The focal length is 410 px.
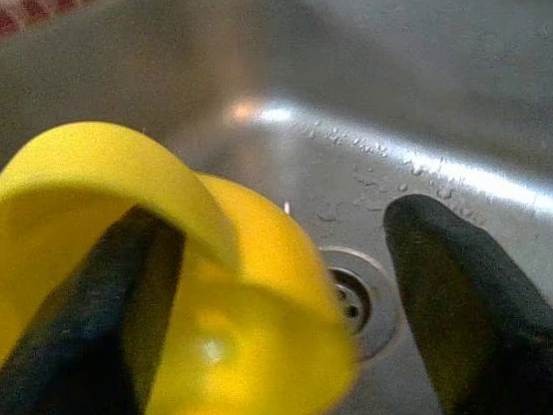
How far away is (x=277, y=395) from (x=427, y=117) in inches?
9.17

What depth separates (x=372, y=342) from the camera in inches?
9.28

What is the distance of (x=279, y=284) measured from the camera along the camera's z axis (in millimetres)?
101

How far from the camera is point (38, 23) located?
22.0cm

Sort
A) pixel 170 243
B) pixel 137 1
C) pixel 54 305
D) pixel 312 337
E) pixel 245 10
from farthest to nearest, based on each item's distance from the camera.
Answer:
pixel 245 10 → pixel 137 1 → pixel 312 337 → pixel 170 243 → pixel 54 305

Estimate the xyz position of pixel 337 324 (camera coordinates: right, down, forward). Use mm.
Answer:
(16, 31, 108)

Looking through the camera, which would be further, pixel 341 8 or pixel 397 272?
pixel 341 8

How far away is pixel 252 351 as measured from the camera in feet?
0.423

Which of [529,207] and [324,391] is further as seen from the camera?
[529,207]

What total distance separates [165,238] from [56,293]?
0.075 ft

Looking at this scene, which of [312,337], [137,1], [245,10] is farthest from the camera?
[245,10]

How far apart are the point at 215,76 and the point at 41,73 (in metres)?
0.135

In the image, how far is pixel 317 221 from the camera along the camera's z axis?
0.978 ft

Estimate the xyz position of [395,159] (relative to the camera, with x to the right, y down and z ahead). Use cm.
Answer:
(9.4, -3.8, 31.8)

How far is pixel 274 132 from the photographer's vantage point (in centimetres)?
35.2

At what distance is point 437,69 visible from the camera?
0.262 m

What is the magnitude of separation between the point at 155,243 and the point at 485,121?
0.258 metres

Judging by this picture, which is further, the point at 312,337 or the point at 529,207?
the point at 529,207

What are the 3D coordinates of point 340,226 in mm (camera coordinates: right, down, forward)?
(46, 14, 294)

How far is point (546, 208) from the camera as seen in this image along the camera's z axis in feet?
0.892

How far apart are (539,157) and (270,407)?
237 mm

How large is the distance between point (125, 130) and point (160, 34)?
0.754ft

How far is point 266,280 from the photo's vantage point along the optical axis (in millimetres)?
99
